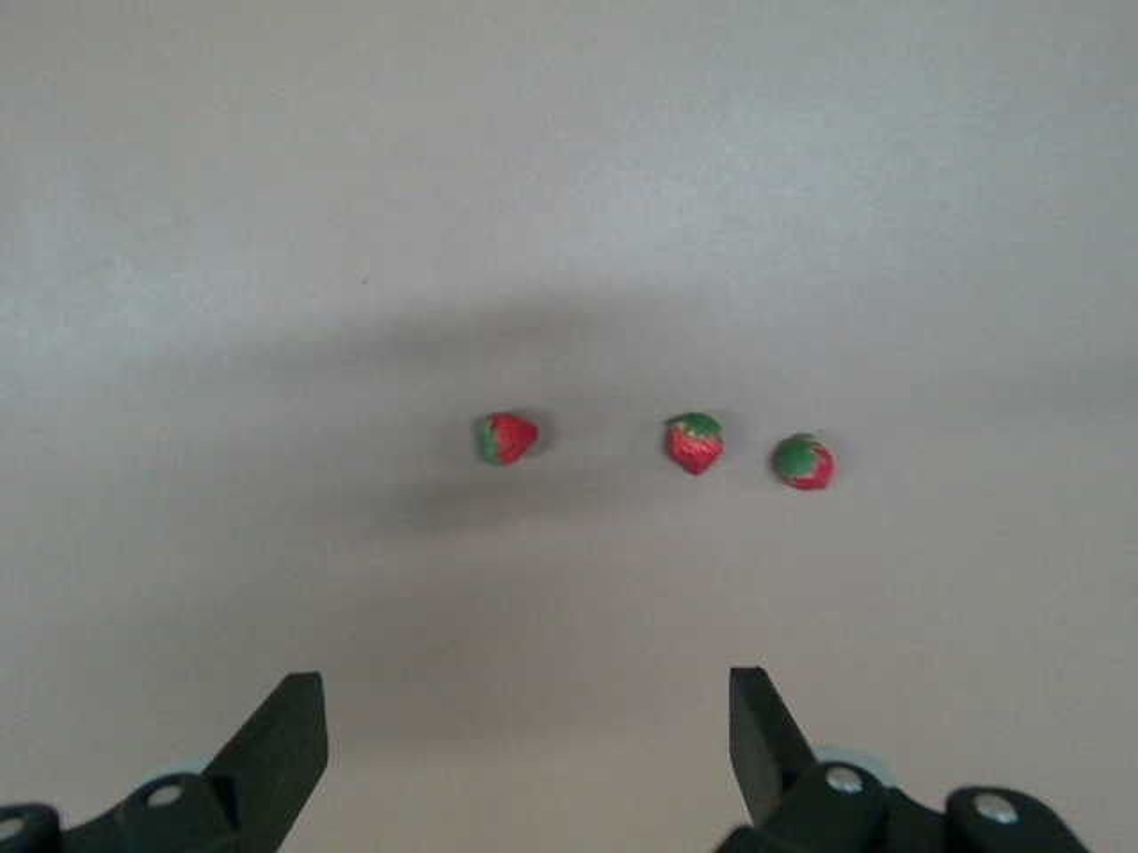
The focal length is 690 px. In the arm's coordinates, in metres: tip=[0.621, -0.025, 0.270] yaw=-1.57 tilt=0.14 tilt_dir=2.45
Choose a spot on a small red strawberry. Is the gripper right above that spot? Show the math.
Small red strawberry: at (694, 434)
Where the gripper would land: (589, 428)
Error right in the image ≈ 0.062 m
Error up in the image ≈ 0.003 m
Image right, in the arm's axes = (cos(yaw), sin(yaw)) = (cos(-1.57), sin(-1.57)) = (0.001, -1.000)
Image up, in the arm's axes = (-sin(yaw), cos(yaw)) = (1.000, 0.001)
Move = error right × image right + error up × image up = 0.062 × (0.001, -1.000) + 0.003 × (1.000, 0.001) = (0.003, -0.062) m
Goal = tip + move = (0.621, -0.025) + (0.003, -0.062) = (0.624, -0.087) m
Length of the move = √(0.003² + (-0.062)²) = 0.062 m
Lined up (within 0.02 m)? 0.062 ≥ 0.02, so no
